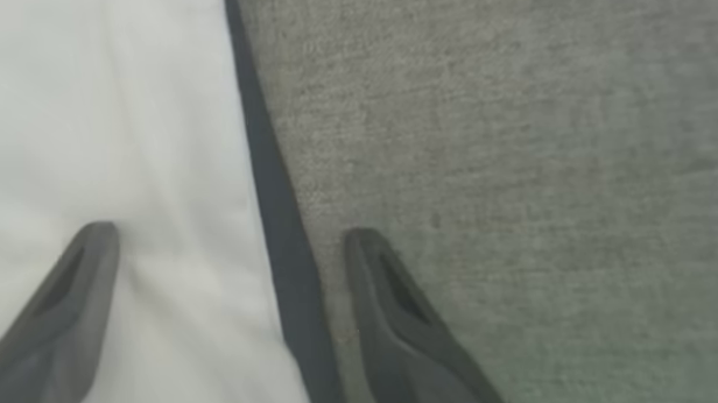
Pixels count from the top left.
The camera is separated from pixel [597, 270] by 9.2 cm.
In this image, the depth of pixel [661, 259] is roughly 9.1 cm.
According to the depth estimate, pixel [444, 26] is 10.3 cm from the camera.
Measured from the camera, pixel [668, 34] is 9.7 cm away.
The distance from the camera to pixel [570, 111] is 9.7 cm.
